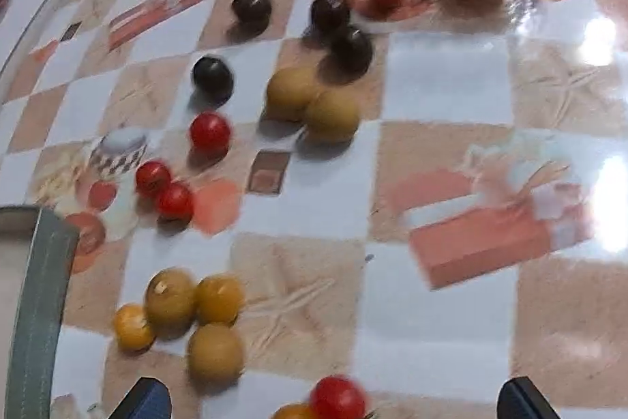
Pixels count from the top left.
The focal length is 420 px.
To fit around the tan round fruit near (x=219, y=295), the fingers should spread 22 millimeters.
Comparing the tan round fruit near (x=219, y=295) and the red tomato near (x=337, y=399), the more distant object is the tan round fruit.
